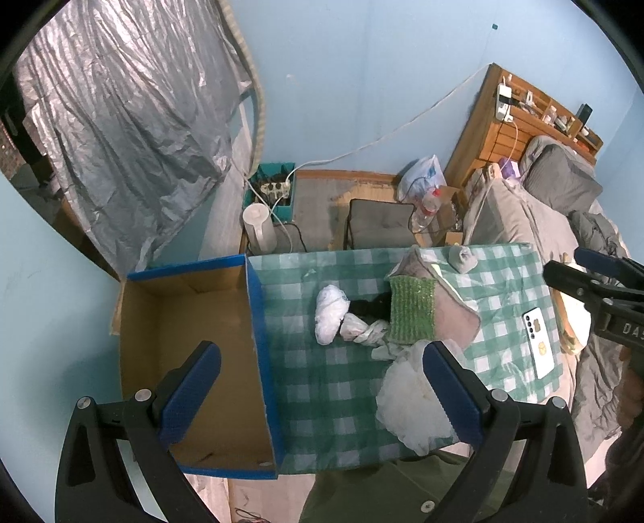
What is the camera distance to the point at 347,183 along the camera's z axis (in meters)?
1.47

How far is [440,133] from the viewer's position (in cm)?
109.9

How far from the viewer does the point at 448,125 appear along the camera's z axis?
104.3 centimetres

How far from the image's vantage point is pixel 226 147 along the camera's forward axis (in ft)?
1.89

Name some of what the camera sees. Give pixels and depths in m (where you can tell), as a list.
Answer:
- white mesh puff (407,398)
- small grey roll (463,258): 0.427 m
- white phone (537,341)
- green-checked table (322,382): 0.364 m
- taupe cushion (454,318): 0.373 m

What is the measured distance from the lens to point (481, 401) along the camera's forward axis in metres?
0.06

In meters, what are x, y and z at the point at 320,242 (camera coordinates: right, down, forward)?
(0.000, -0.145, 1.289)

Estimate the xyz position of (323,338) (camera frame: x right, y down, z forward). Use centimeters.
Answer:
(0.4, 10.4, 36.7)

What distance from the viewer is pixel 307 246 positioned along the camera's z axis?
4.197 feet

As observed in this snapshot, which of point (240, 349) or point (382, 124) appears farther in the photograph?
point (382, 124)

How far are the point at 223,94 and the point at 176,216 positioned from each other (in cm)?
49.8

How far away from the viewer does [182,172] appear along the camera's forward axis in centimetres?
46.6

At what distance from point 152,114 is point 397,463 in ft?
2.54

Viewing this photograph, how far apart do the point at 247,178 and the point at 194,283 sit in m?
1.00

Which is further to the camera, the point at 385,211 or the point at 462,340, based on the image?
the point at 385,211

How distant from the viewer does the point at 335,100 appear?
978 mm

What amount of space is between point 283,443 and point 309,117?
4.226 ft
